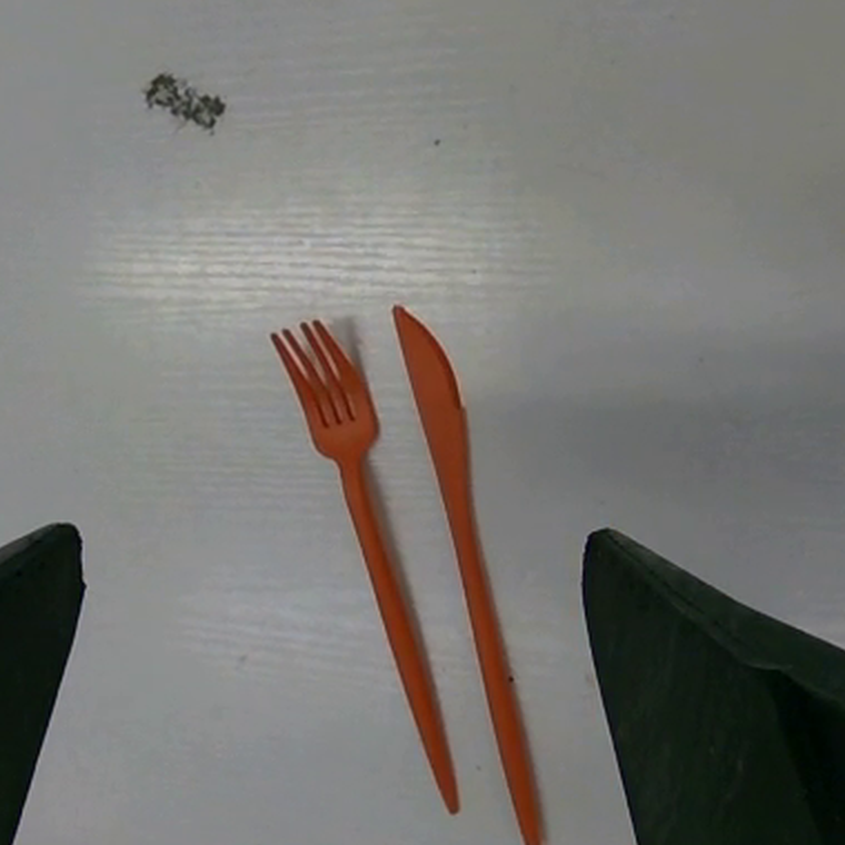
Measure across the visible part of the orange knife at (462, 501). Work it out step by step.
Actual span ≈ 17.8 cm
Endpoints: (418, 320), (542, 830)
Span in pixels = sqrt((542 - 418)^2 + (830 - 320)^2) = 525 px
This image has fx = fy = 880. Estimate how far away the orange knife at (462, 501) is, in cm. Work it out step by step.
Distance from the camera = focal length * actual span / span in pixels = 880 * 17.8 / 525 = 29.8 cm
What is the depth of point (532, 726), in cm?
29.0
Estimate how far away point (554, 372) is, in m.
0.266
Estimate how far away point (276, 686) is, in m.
0.317
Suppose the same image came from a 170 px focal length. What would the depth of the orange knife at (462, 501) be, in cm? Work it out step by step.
Distance from the camera = focal length * actual span / span in pixels = 170 * 17.8 / 525 = 5.8 cm
